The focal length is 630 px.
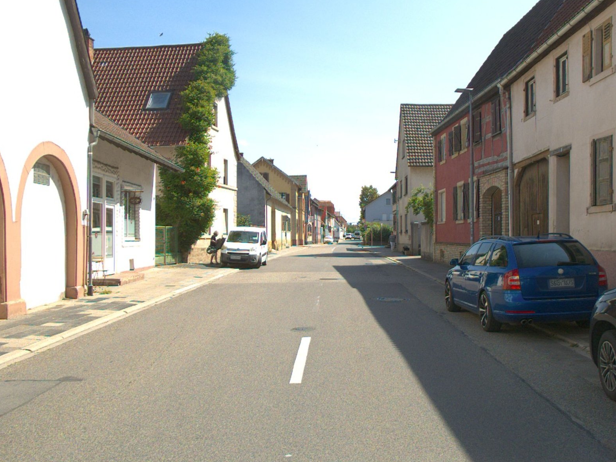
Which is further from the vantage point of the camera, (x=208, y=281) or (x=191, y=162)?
(x=191, y=162)

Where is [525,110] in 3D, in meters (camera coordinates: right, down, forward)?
(6.46, -3.43, 18.69)

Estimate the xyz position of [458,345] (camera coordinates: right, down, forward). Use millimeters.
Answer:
(2035, 1472, 8533)

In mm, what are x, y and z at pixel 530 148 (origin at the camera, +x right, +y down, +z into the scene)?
(6508, -2306, 18408)

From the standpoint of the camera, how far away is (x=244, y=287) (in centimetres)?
1764

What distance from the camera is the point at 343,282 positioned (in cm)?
1905

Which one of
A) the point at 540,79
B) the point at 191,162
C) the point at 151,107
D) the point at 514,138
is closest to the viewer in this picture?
the point at 540,79

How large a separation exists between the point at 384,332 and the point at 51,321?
584 cm

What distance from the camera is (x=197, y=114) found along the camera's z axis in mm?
29892

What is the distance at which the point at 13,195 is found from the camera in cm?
1154

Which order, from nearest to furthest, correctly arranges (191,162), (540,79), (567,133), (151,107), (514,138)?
1. (567,133)
2. (540,79)
3. (514,138)
4. (191,162)
5. (151,107)

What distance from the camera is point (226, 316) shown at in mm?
11585

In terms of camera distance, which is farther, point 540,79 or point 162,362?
point 540,79

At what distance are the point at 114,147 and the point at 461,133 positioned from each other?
46.0 feet

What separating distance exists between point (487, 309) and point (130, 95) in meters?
26.1

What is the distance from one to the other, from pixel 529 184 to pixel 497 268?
10516mm

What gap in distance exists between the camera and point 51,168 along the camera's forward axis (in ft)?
45.3

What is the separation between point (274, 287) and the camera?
1755 cm

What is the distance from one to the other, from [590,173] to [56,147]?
11793mm

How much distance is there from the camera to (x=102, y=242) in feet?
64.0

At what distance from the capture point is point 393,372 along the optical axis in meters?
6.91

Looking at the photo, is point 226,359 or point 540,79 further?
point 540,79

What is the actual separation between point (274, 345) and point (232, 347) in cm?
59
